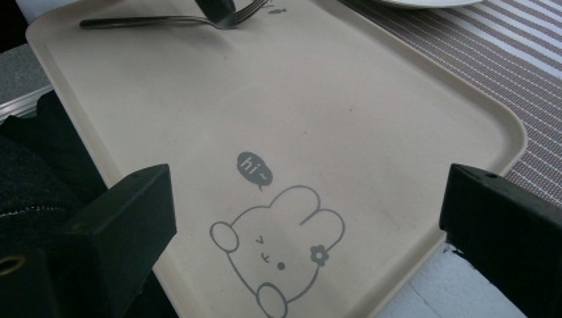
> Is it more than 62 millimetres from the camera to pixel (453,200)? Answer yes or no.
yes
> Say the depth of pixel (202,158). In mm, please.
approximately 209 millimetres
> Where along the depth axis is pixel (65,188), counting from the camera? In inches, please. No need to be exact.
approximately 8 inches
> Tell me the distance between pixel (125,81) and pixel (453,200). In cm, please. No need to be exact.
approximately 26 centimetres
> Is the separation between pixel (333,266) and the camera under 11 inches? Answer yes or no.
yes
